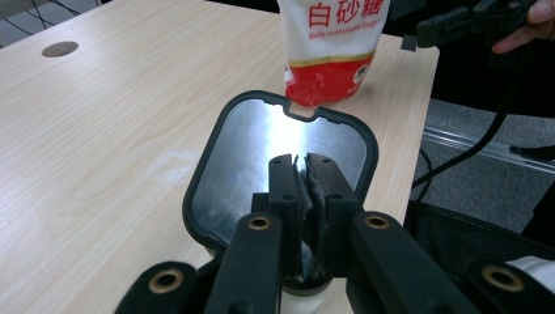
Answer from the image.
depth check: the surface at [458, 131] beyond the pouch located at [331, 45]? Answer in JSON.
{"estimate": true}

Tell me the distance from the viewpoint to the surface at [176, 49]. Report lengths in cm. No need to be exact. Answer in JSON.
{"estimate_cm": 42}

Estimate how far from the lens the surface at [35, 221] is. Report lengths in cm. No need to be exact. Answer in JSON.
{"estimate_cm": 23}

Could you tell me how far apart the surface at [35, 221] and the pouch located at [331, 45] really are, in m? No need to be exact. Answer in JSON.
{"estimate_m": 0.30}

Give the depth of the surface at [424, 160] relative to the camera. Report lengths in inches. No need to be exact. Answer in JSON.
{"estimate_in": 42}

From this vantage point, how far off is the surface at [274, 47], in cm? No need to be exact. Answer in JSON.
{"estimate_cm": 42}

